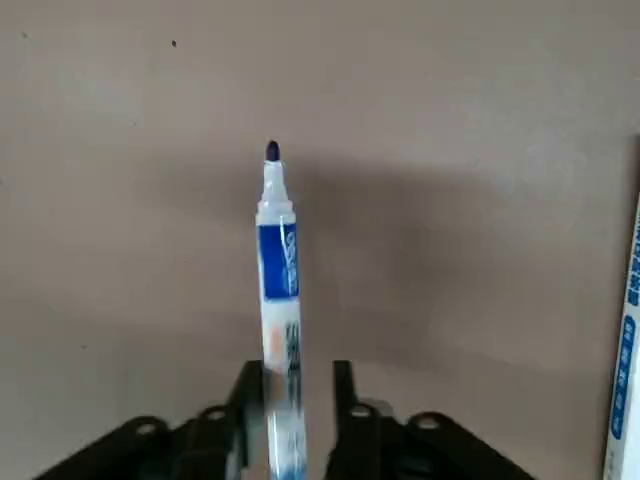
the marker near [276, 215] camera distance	13.7cm
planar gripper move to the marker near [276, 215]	0.7cm left, 6.6cm up
